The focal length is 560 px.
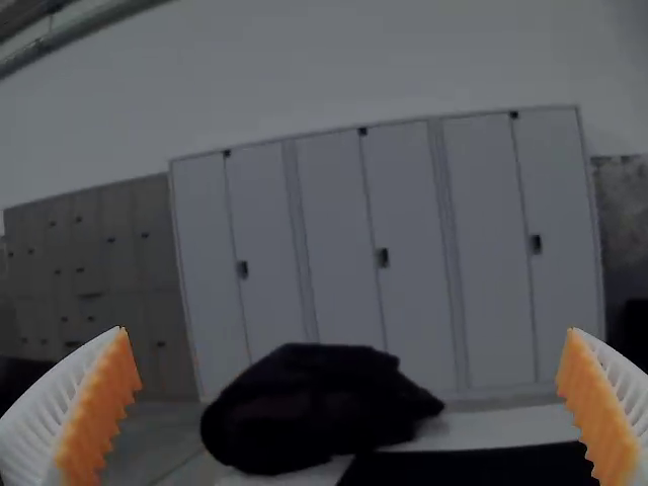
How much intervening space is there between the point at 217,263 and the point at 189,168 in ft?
2.38

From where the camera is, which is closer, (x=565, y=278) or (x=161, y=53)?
(x=565, y=278)

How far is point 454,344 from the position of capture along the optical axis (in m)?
3.53

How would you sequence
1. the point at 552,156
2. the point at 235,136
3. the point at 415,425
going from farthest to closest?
the point at 235,136 → the point at 552,156 → the point at 415,425

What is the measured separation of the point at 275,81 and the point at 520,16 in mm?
1909

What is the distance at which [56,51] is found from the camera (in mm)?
4422

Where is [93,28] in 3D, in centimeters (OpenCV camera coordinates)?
(-244.3, -210.8, 429.5)

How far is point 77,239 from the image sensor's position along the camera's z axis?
13.490ft

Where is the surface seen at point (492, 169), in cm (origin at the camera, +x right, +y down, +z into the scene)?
(86.8, -52.0, 336.5)

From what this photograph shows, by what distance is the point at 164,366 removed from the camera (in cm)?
405.0

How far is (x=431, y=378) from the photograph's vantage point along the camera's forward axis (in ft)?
11.75

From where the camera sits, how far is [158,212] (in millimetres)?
3916

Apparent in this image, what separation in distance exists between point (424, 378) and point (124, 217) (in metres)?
2.53

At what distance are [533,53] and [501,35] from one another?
0.26 m

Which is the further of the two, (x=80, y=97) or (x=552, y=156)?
(x=80, y=97)

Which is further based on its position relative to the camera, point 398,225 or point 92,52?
point 92,52

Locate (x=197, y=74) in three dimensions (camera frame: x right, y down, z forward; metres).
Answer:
(-1.226, -1.408, 4.053)

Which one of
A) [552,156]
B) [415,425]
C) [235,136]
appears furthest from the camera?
[235,136]

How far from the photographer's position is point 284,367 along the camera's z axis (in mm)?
1076

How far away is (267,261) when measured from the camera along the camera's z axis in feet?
12.45

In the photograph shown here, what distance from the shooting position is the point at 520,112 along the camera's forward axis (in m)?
3.29

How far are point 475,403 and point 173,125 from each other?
303.1 centimetres

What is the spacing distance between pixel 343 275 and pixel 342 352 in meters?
2.57
